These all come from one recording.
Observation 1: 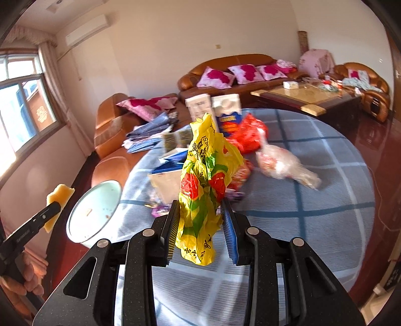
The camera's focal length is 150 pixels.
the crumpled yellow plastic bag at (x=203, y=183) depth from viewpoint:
11.0 cm
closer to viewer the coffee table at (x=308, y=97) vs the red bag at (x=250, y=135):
The red bag
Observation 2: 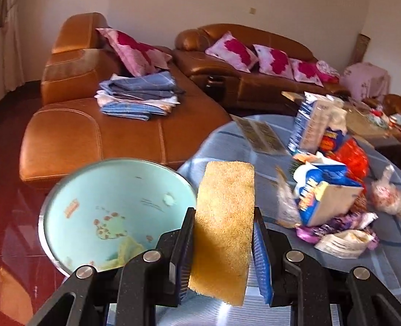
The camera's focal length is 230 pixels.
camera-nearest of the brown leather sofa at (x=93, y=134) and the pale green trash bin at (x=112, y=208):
The pale green trash bin
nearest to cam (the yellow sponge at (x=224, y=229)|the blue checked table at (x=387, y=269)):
The yellow sponge
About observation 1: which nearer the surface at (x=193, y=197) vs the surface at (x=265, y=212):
The surface at (x=193, y=197)
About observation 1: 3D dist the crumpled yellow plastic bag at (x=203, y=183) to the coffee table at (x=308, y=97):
137.9 cm
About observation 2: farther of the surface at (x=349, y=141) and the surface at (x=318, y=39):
The surface at (x=318, y=39)
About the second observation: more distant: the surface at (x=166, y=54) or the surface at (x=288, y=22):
The surface at (x=288, y=22)
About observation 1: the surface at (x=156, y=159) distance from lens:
41.1 cm
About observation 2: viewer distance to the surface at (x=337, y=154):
42.7 cm
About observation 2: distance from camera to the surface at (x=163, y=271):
7.5 cm
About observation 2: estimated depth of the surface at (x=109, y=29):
121.0 cm
